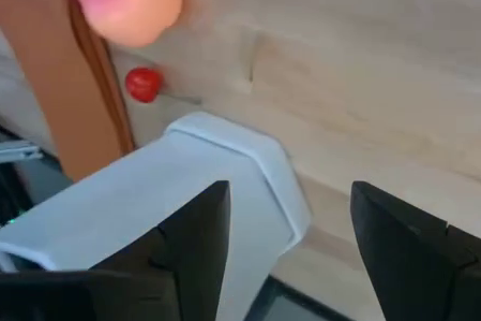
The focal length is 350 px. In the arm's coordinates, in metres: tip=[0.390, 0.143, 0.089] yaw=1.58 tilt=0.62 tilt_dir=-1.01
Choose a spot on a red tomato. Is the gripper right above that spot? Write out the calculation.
Red tomato: at (145, 78)
Going straight down, the gripper lands at: (387, 75)
Offset right in the picture ≈ -0.153 m
Offset up in the picture ≈ -0.037 m
Picture right, in the arm's axes = (cos(yaw), sin(yaw)) = (cos(1.58), sin(1.58)) = (-0.009, 1.000)
Picture up, in the arm's axes = (-sin(yaw), cos(yaw)) = (-1.000, -0.009)
Move = offset right × picture right + offset up × picture up = -0.153 × (-0.009, 1.000) + (-0.037) × (-1.000, -0.009) = (0.038, -0.153) m
New position = tip + move = (0.390, 0.143) + (0.038, -0.153) = (0.428, -0.010) m
Length of the move = √(0.038² + (-0.153)²) = 0.158 m
Lined up (within 0.02 m)? 0.158 ≥ 0.02, so no
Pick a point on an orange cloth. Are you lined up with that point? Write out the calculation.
Orange cloth: at (59, 49)
Going straight down, the gripper lands at: (387, 75)
Offset right in the picture ≈ -0.242 m
Offset up in the picture ≈ -0.034 m (as if seen from straight overhead; perspective puts the point's pixel above the landing spot)
Picture right, in the arm's axes = (cos(yaw), sin(yaw)) = (cos(1.58), sin(1.58)) = (-0.009, 1.000)
Picture up, in the arm's axes = (-sin(yaw), cos(yaw)) = (-1.000, -0.009)
Move = offset right × picture right + offset up × picture up = -0.242 × (-0.009, 1.000) + (-0.034) × (-1.000, -0.009) = (0.036, -0.242) m
New position = tip + move = (0.390, 0.143) + (0.036, -0.242) = (0.426, -0.099) m
Length of the move = √(0.036² + (-0.242)²) = 0.245 m
Lined up (within 0.02 m)? 0.245 ≥ 0.02, so no
